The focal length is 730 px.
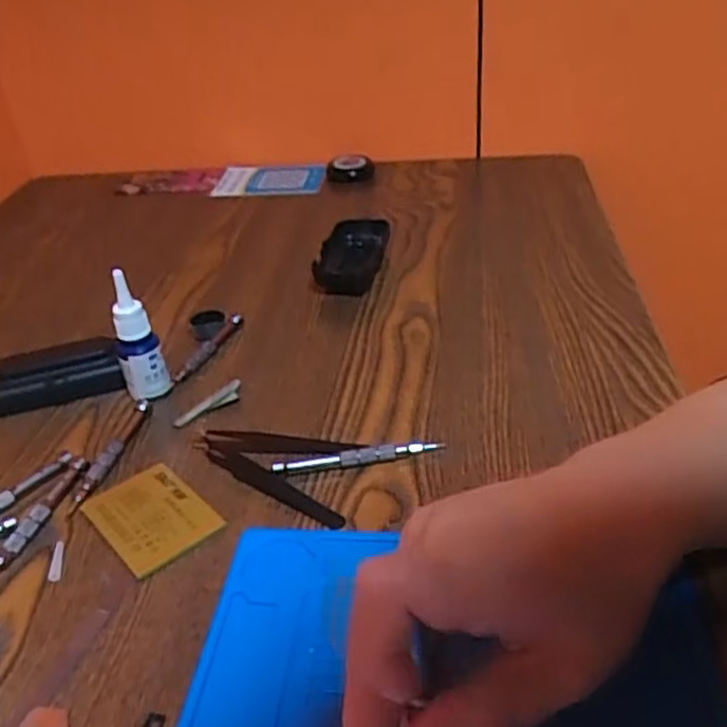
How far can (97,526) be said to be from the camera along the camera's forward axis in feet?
1.368

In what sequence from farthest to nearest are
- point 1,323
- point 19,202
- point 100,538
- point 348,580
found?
point 19,202, point 1,323, point 100,538, point 348,580

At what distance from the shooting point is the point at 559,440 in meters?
0.451

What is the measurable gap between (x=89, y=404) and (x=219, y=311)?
0.433 feet

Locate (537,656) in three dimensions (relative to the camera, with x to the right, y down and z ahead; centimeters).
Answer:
(5.7, 9.7, 24.1)

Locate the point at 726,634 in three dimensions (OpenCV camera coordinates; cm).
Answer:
(16.7, 12.4, 33.5)

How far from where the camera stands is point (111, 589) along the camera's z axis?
38.1 centimetres

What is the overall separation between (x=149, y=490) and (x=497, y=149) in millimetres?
624

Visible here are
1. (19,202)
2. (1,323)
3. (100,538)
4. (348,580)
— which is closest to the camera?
(348,580)

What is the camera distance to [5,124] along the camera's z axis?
3.393ft

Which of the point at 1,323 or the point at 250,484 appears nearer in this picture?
the point at 250,484

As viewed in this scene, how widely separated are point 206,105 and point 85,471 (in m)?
0.535

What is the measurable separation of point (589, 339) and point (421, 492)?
0.657 feet

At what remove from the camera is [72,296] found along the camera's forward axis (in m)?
0.699

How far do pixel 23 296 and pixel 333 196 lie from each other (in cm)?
36.4

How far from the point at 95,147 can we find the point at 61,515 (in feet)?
2.428

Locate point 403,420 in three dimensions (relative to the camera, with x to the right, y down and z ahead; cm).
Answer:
(2.6, 3.7, 48.1)

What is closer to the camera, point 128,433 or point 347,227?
point 128,433

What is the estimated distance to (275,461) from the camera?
0.450m

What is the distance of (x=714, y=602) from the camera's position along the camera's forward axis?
1.135ft

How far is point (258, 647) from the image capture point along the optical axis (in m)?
0.342

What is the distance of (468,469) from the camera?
0.436m

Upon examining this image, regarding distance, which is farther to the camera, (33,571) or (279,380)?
(279,380)
